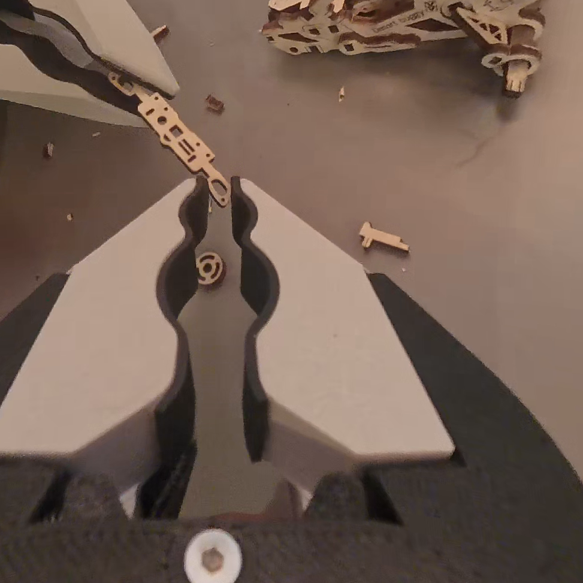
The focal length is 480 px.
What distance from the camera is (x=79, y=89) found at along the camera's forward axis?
0.139 m

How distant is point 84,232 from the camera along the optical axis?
8.32 inches

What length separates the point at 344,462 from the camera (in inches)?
2.72

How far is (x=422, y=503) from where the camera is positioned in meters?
0.066

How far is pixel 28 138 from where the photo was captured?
9.56 inches

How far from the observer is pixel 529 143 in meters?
0.160

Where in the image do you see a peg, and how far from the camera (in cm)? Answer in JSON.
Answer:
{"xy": [383, 238], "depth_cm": 16.2}

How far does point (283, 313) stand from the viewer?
88 millimetres

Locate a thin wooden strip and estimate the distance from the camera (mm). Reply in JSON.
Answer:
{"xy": [180, 138], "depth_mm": 146}

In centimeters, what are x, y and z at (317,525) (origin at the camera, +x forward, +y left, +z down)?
(5.7, -0.2, 2.5)

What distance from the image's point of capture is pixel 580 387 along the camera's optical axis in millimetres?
142
